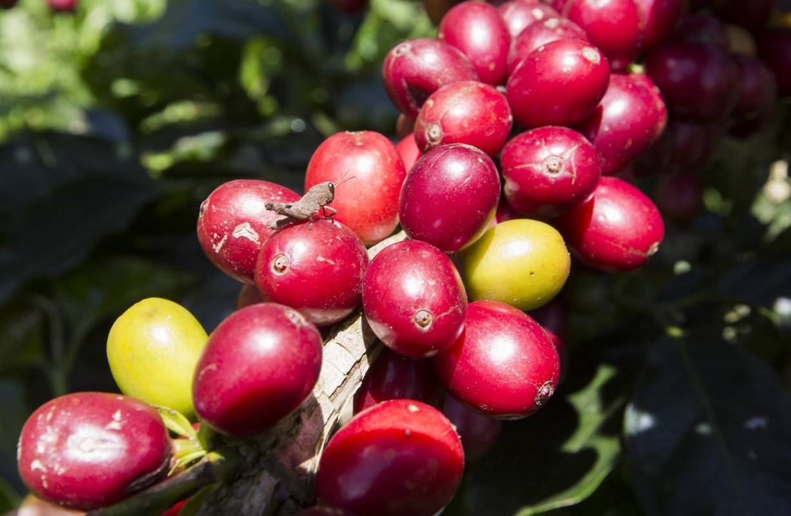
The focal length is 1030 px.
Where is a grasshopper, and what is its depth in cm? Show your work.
Location: (307, 204)
Opposite edges: (269, 226), (353, 178)
Span in the image = √((353 - 269)² + (226 - 178)²) = 97 px
Real span ≈ 1.1 cm
Distance from the camera = focal length · real span / span in the image = 1030 · 1.1 / 97 = 11.7 cm
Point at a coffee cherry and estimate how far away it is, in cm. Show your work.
Location: (91, 449)
Opposite edges: (19, 459), (168, 440)
Span in the image = √((168 - 19)² + (459 - 440)²) = 150 px
Real span ≈ 1.6 cm
Distance from the camera = focal length · real span / span in the image = 1030 · 1.6 / 150 = 11.0 cm
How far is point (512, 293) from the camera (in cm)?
13.3
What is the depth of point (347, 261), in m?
0.120
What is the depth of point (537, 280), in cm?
13.2
